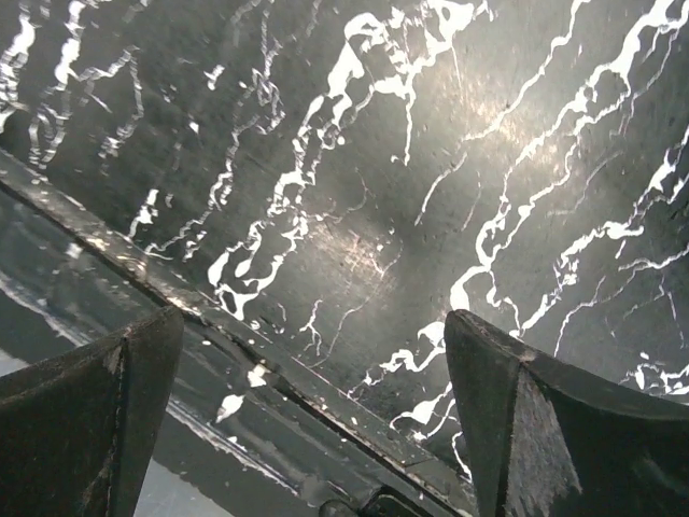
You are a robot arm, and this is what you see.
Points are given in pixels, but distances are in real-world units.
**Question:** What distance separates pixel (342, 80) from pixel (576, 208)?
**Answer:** 16.4 centimetres.

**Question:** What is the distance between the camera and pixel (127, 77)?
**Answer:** 30.5 centimetres.

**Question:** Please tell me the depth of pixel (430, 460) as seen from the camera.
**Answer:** 34.5 centimetres.

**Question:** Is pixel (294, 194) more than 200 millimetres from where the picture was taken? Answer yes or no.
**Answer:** Yes.

